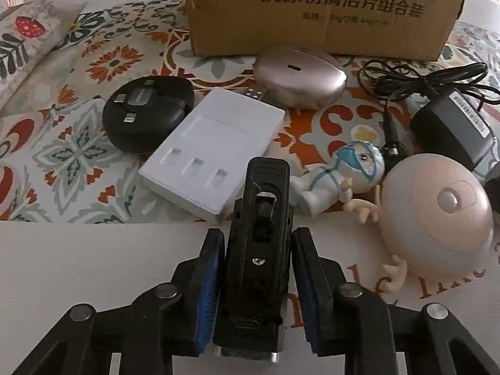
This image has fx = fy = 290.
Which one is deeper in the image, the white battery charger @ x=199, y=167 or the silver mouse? the silver mouse
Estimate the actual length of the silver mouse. 0.059 m
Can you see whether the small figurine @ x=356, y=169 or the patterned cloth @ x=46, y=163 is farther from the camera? the patterned cloth
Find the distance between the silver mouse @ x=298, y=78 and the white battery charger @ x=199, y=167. 0.082 m
